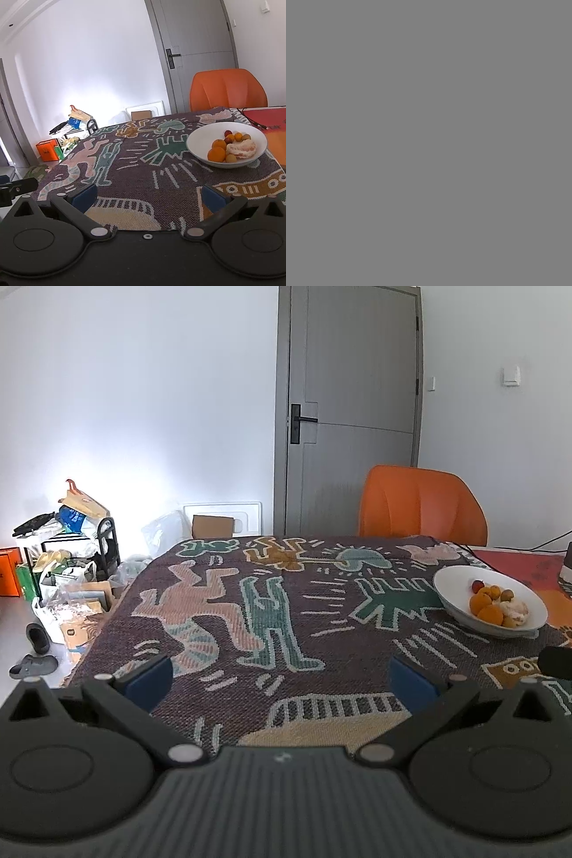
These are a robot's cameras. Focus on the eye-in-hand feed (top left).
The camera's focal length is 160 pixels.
- From the camera, how far is the smooth moulded orange chair @ <228, 87> in cm?
= 83.5
- Kindly provide the distance between the grey door @ <194, 44> and the smooth moulded orange chair @ <228, 87>. Use cm.
= 100.3
- what depth is the small red fruit @ <228, 133> at
Use cm.
= 40.7
